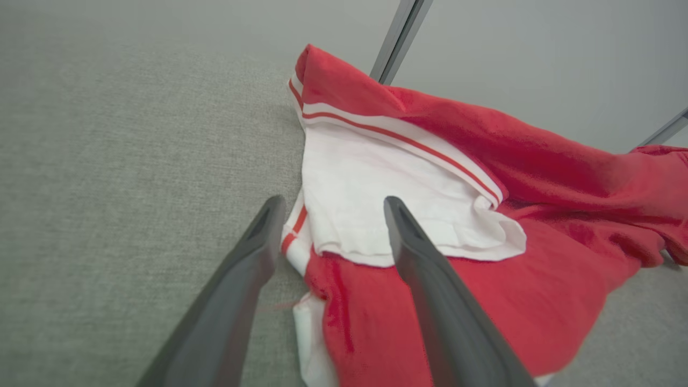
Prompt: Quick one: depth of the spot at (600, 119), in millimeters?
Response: 849 millimeters

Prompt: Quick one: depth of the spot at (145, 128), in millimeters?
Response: 151 millimeters

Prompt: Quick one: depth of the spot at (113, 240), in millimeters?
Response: 105 millimeters

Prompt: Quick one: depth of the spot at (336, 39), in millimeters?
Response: 558 millimeters

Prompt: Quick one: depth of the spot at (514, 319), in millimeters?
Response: 121 millimeters

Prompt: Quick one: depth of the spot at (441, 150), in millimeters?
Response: 189 millimeters

